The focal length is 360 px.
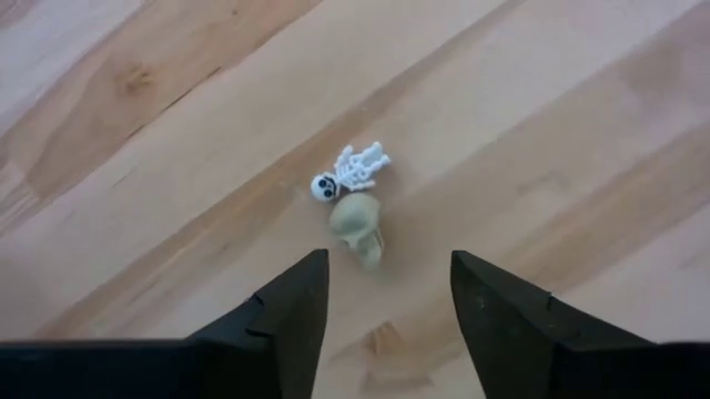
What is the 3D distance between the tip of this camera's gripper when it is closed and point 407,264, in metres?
0.058

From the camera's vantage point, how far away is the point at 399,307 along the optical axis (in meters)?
0.169

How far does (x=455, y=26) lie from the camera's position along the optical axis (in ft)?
0.491

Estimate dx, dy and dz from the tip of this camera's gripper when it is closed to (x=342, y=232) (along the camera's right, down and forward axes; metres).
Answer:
(-0.017, -0.007, 0.041)

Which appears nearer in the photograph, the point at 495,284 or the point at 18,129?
the point at 495,284

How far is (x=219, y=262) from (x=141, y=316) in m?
0.049

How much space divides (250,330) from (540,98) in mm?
150

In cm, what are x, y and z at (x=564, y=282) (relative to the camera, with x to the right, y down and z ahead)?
(9.5, 3.7, 16.5)

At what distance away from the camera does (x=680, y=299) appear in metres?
0.165

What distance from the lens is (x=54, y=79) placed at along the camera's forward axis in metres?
0.156

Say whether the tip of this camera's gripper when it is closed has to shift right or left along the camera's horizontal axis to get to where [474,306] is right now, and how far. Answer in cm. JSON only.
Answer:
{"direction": "right", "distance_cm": 1.8}

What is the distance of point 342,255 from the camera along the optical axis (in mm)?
165

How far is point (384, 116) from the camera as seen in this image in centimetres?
15.6

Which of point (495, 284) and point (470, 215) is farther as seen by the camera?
point (470, 215)

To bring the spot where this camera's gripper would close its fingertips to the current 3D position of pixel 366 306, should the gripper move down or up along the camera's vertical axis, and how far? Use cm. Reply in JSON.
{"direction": "down", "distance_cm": 3.0}

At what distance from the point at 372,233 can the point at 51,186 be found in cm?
14.9

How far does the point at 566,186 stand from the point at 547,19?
0.234 feet

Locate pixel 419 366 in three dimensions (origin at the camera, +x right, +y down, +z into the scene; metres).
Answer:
(0.030, 0.079, 0.173)

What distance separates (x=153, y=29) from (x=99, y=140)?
55mm

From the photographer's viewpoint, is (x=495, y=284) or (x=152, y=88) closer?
(x=495, y=284)

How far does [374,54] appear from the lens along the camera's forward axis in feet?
0.499

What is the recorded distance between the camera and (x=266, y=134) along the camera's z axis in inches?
6.22

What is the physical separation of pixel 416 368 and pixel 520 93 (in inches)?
5.32

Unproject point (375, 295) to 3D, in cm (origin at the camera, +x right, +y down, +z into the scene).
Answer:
(0.8, 4.3, 16.8)

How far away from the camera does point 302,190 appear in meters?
0.161
